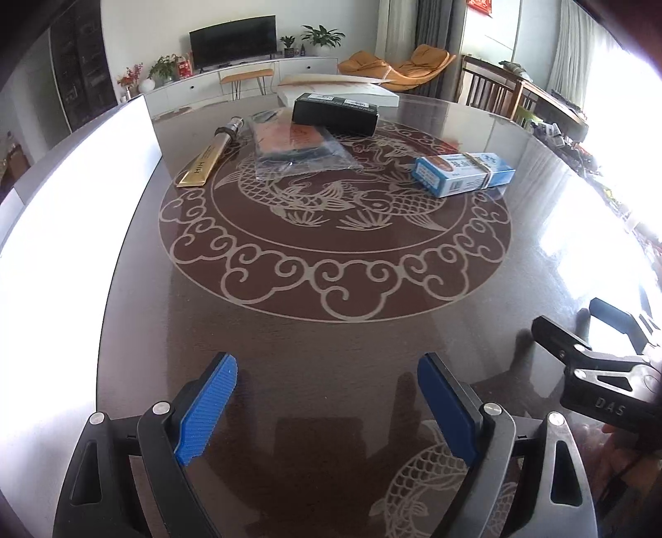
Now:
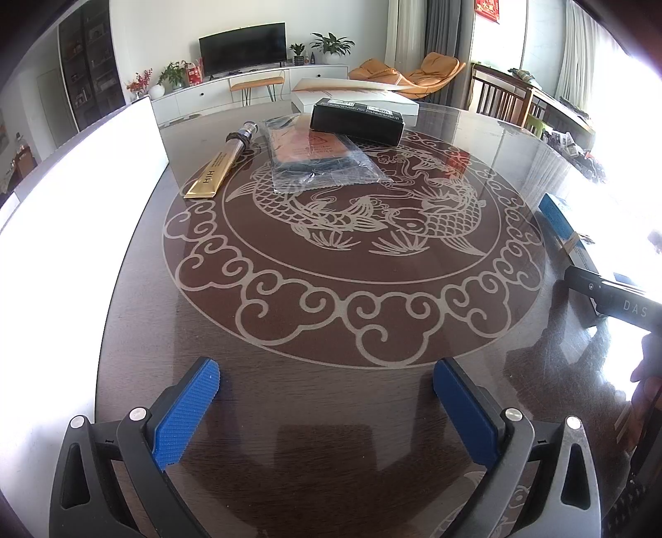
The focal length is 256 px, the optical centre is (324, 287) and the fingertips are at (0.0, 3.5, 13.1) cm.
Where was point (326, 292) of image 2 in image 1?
[297, 260]
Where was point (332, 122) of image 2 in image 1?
[312, 115]
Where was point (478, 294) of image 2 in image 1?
[436, 263]
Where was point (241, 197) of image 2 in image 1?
[228, 184]
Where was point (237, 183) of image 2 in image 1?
[224, 172]
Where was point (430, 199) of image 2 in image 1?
[398, 182]
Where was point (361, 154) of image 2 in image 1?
[336, 144]
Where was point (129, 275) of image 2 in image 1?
[129, 253]
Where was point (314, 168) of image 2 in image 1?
[292, 157]
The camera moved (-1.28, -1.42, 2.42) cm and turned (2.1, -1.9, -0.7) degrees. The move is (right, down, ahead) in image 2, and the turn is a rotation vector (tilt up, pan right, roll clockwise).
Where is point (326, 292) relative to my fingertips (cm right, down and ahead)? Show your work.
Same point in image 1: (297, 260)
Lens distortion: small
Without the rotation = (297, 260) rotated by (-2.1, 1.9, 0.7) degrees = (306, 269)
Disparity in y = 269 - 292 = -23 px
Pixels from centre = 269 - 287 = -18 px
Depth = (focal length * move down - pixels from centre * move ahead) / disparity = (256 * (-1.42) - (-18) * 2.42) / (-23) = (-363.52 - (-43.56)) / (-23) = -319.96 / (-23) = 13.9 cm
Right of the camera = (x - centre x) * depth / focal length = (326 - 324) * 13.9 / 256 = 0.1 cm
Down from the camera = (y - centre y) * depth / focal length = (292 - 287) * 13.9 / 256 = 0.3 cm
From the fingertips = (right, down, depth) - fingertips = (0.1, 0.3, 13.9) - (0.0, 3.5, 13.1) = (0.1, -3.2, 0.8) cm
Between the fingers? no
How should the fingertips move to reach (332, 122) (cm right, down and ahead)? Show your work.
Same point in image 1: (312, 115)
Lens distortion: too large to triangulate
Depth by eye ≈ 24.3 cm
Right of the camera ≈ 0.9 cm
Down from the camera ≈ -18.5 cm
From the fingertips = (right, down, depth) - fingertips = (0.9, -18.5, 24.3) - (0.0, 3.5, 13.1) = (0.9, -22.0, 11.2) cm
Between the fingers? no
